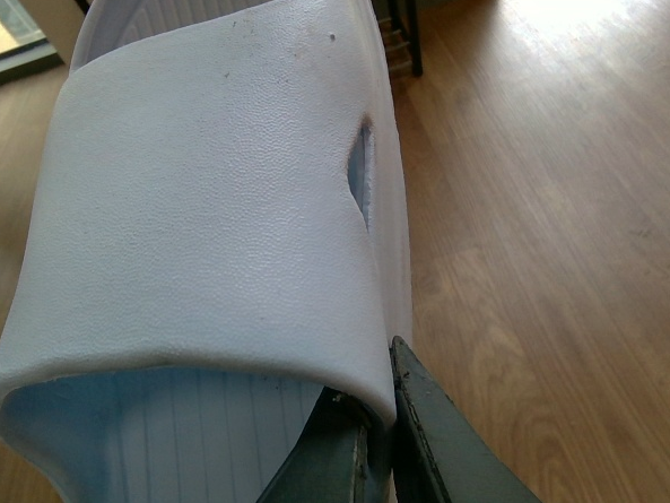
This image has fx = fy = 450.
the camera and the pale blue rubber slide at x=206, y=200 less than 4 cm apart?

no

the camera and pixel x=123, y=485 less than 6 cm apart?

no

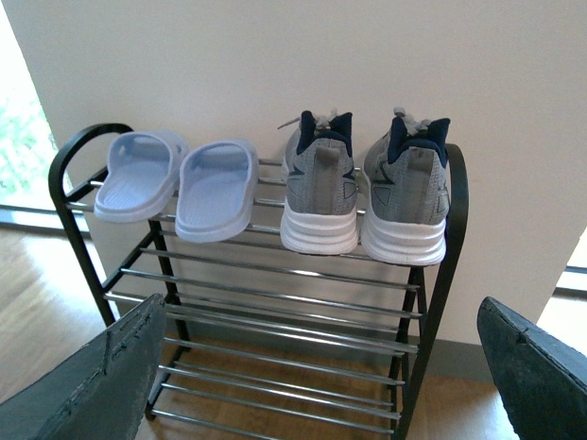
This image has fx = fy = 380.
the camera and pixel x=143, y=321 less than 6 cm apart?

no

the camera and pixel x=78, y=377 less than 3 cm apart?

no

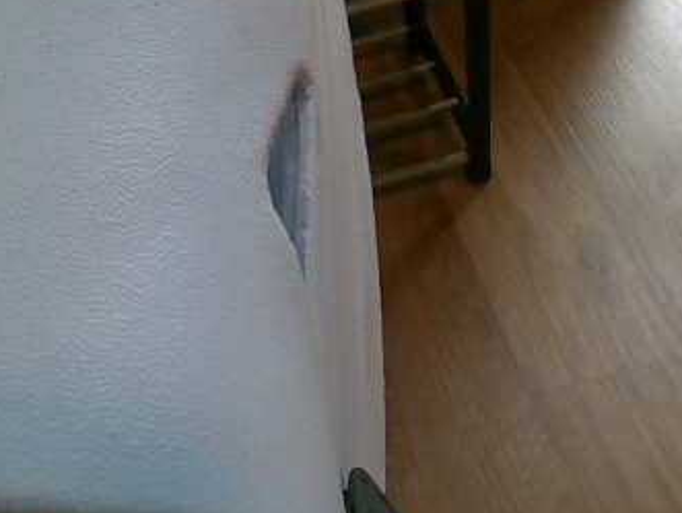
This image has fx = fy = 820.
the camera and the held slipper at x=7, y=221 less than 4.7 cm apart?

no

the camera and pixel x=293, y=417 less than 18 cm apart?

yes

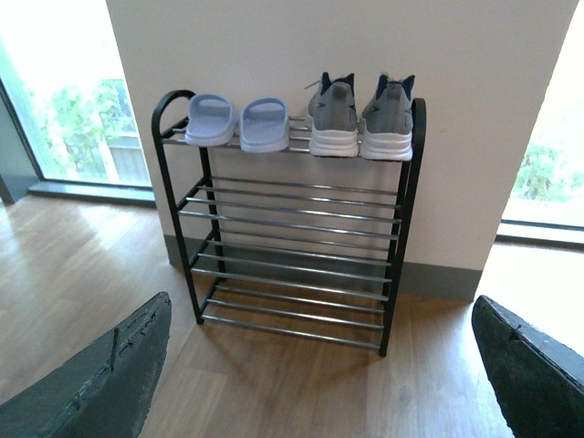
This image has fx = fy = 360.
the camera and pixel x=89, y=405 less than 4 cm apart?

no

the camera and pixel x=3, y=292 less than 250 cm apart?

yes

